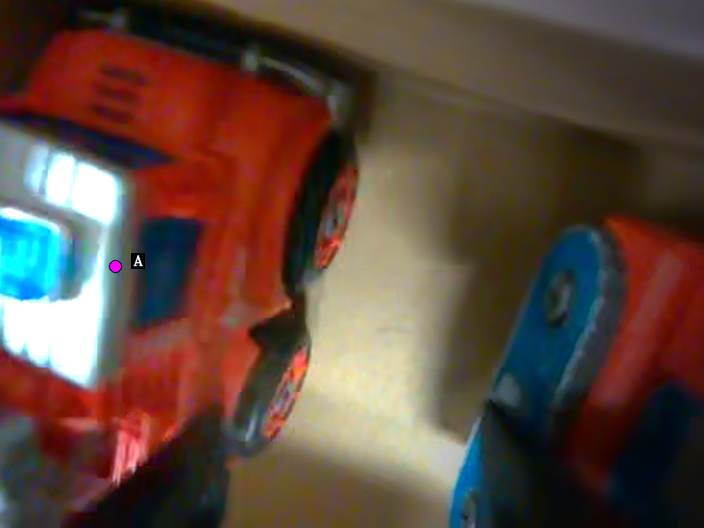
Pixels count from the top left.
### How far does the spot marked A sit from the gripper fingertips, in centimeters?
5.4

